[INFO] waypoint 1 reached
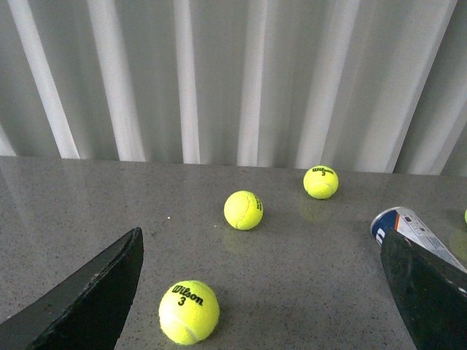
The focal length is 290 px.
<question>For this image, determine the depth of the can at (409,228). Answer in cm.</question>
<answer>39.1 centimetres</answer>
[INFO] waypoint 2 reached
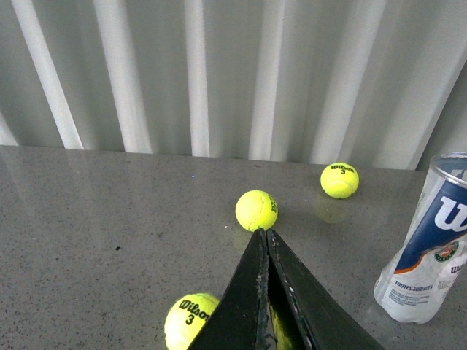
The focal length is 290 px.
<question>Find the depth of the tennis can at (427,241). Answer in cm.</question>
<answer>28.2 centimetres</answer>
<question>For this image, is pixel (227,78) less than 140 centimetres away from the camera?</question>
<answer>yes</answer>
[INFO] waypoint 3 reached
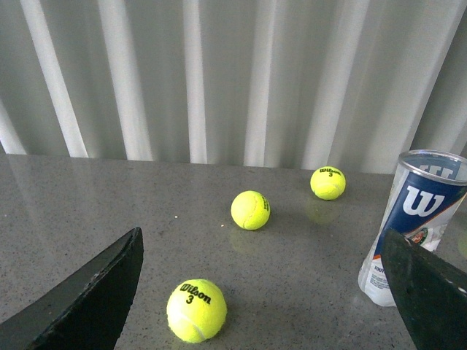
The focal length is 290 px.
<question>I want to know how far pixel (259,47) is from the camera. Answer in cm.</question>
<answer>57.3 centimetres</answer>
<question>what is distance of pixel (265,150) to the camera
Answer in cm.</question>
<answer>68.8 centimetres</answer>
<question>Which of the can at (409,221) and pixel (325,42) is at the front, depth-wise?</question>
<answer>the can at (409,221)</answer>
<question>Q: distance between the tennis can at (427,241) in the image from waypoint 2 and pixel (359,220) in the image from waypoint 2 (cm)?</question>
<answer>23.8 centimetres</answer>
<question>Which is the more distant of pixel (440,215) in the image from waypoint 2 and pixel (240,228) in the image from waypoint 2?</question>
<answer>pixel (240,228) in the image from waypoint 2</answer>
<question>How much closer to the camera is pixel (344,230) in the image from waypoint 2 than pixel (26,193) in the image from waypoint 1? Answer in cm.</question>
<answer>7.7 centimetres</answer>
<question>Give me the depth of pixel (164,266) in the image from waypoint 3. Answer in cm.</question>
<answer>43.3 centimetres</answer>
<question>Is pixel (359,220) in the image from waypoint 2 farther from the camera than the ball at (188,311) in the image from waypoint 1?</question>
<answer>yes</answer>
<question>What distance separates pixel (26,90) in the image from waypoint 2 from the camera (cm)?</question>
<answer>62.3 centimetres</answer>
